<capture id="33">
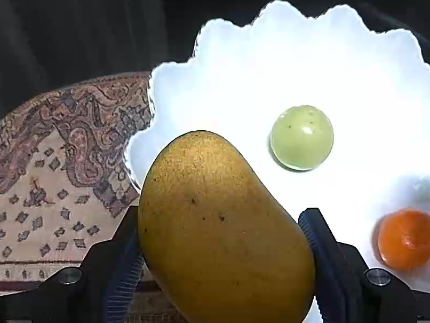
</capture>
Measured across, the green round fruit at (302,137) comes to 2 inches.
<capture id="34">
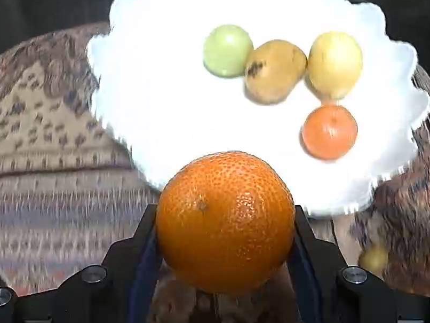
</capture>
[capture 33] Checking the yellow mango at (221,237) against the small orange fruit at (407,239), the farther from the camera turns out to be the small orange fruit.
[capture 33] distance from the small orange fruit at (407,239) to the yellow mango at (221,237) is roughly 7 inches
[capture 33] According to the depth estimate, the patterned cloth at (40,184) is 10 inches from the camera.
